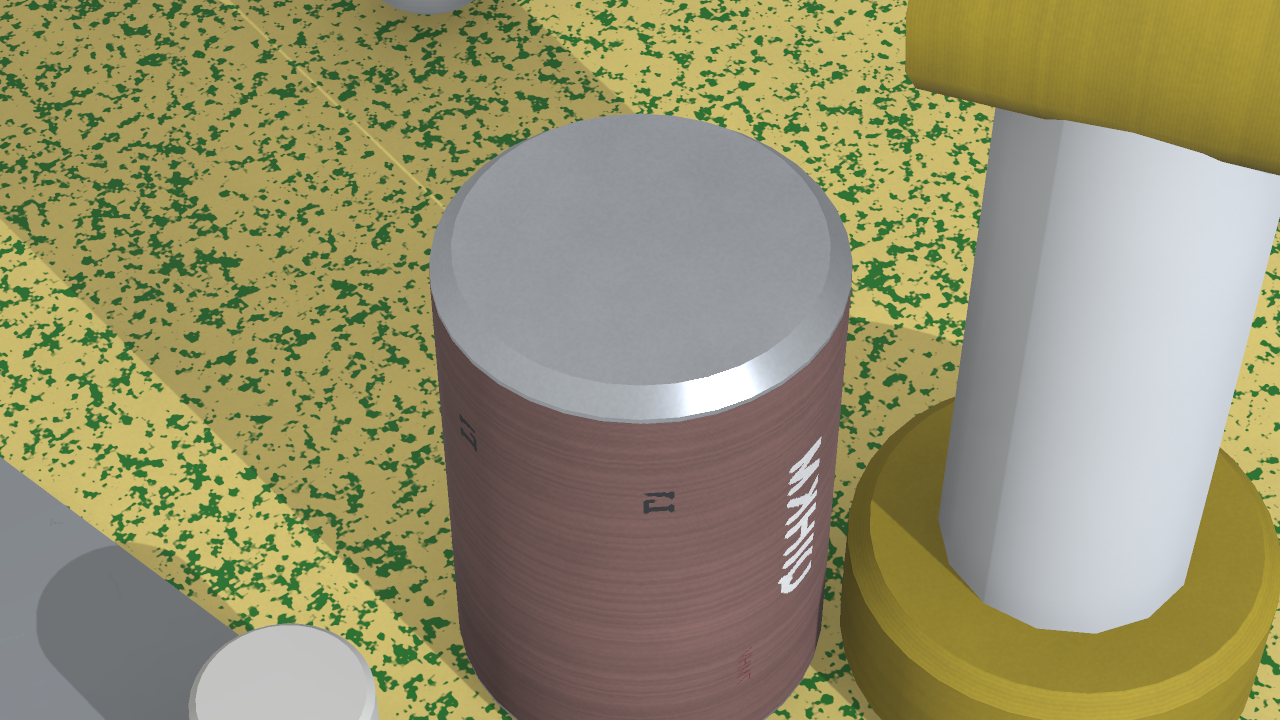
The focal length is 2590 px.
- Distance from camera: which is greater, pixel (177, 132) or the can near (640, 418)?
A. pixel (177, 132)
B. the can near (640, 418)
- A
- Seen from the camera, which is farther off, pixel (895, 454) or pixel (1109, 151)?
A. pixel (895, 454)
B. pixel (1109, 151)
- A
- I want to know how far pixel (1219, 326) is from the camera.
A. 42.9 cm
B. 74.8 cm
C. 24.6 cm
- A
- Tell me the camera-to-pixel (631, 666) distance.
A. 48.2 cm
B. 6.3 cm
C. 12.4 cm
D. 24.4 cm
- A
